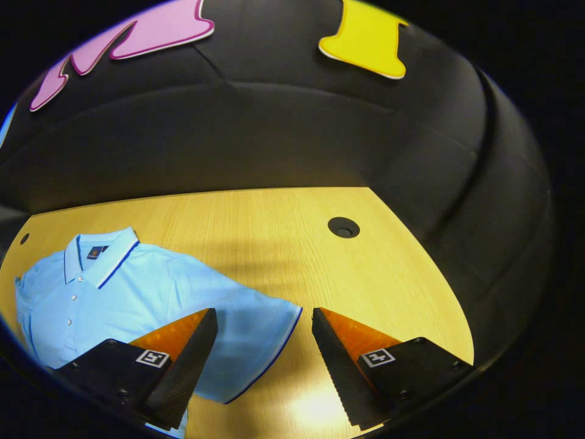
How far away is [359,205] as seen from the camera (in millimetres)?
372

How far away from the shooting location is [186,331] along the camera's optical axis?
0.297ft

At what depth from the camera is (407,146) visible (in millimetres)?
347

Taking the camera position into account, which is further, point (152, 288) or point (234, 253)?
point (234, 253)

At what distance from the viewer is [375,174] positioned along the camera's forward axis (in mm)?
411

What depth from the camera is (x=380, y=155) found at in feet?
1.214

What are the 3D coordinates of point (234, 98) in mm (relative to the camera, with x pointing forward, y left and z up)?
(227, 77, 204)

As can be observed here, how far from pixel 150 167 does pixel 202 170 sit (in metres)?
0.104

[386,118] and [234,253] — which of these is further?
[386,118]

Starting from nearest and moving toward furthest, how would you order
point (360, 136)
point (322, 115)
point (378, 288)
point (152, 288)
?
1. point (152, 288)
2. point (378, 288)
3. point (322, 115)
4. point (360, 136)

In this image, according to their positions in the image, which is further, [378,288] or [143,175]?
[143,175]

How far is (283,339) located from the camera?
0.155m

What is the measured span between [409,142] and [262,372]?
1.623ft

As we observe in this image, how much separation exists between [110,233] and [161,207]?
0.118 metres

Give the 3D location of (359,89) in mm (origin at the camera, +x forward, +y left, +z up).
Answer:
(245, -124, 244)

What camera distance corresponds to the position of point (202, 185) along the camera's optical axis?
0.348m

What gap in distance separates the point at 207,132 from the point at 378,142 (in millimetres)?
321

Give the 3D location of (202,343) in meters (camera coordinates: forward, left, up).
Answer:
(0.090, 0.053, -0.089)

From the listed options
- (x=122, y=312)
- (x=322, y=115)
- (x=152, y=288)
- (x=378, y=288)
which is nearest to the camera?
(x=122, y=312)

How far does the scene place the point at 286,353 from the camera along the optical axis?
14.2cm

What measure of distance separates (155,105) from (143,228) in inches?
9.13

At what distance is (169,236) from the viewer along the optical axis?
0.250m

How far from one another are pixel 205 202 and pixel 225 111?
0.189 metres
